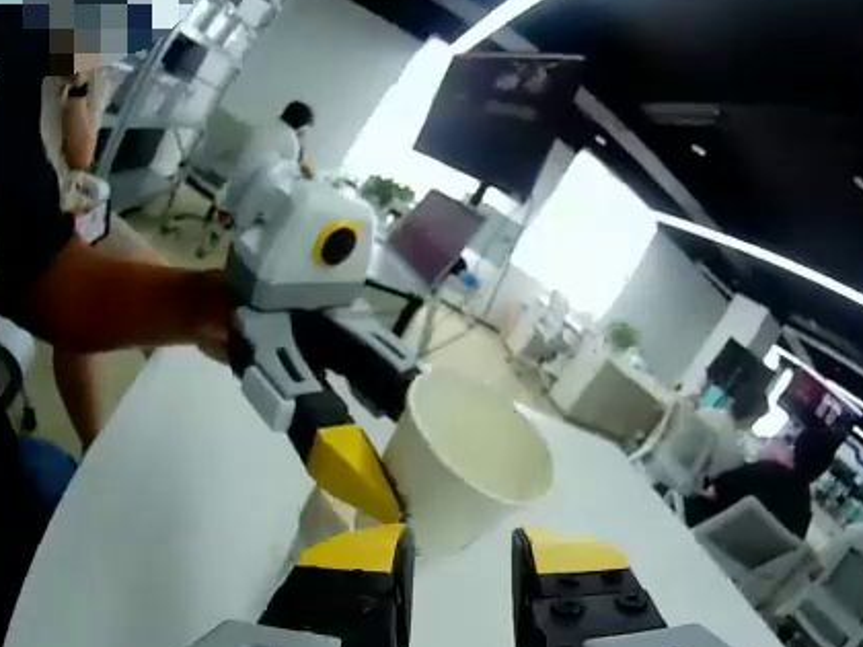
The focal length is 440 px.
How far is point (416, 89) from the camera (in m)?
4.387
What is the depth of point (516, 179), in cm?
89.1
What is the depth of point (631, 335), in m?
4.511
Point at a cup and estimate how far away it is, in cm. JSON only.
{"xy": [469, 461], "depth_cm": 20.9}
